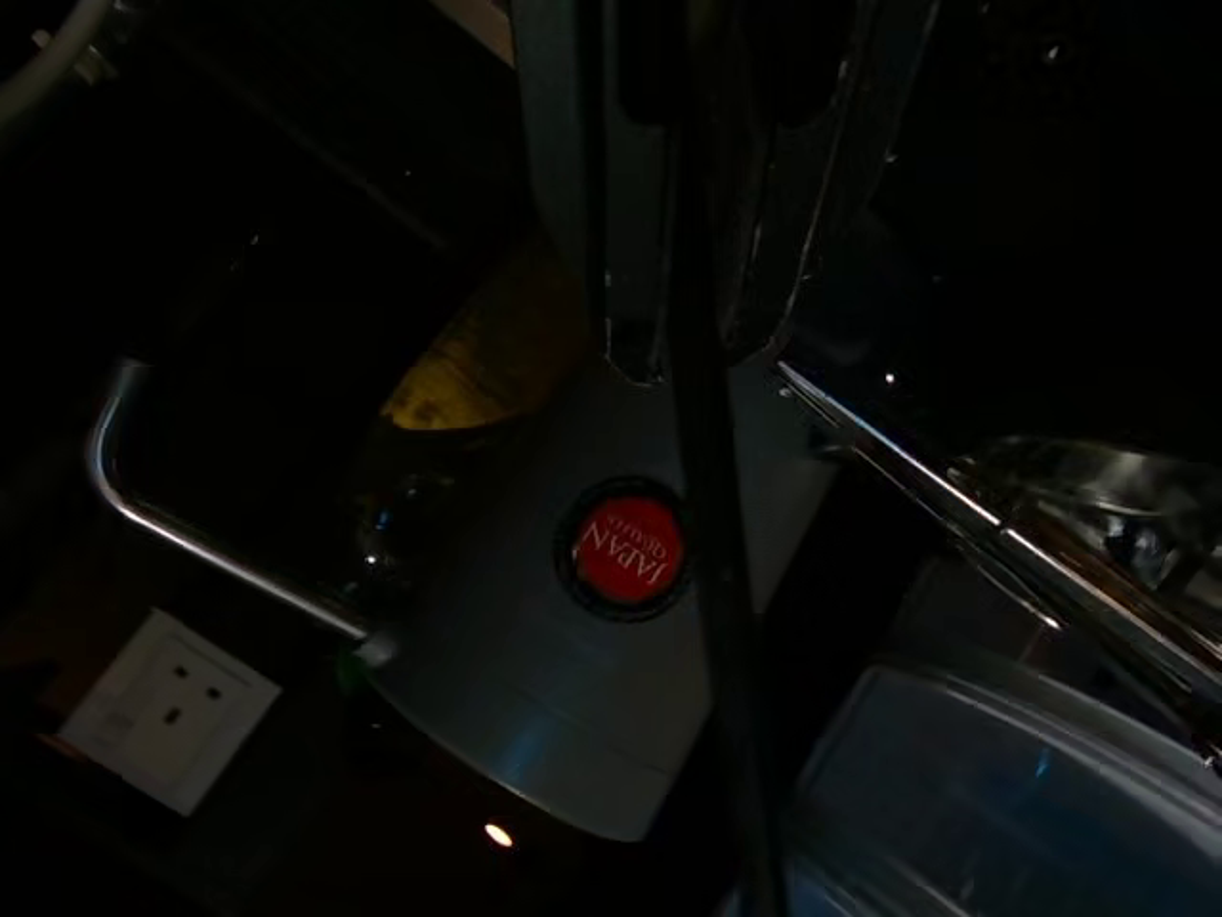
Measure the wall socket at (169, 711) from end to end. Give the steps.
True span ≈ 8.1 cm
Edges: (124, 776), (215, 646)
Span in the image = √((215 − 124)² + (776 − 646)²) = 159 px
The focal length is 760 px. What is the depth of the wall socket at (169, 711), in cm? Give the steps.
Depth = focal length × true span / span in the image = 760 × 8.1 / 159 = 38.7 cm
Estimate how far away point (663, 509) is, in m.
0.241
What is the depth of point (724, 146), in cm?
6.7
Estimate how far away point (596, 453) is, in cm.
24.5
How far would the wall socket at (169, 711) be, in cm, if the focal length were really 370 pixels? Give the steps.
Depth = focal length × true span / span in the image = 370 × 8.1 / 159 = 18.8 cm
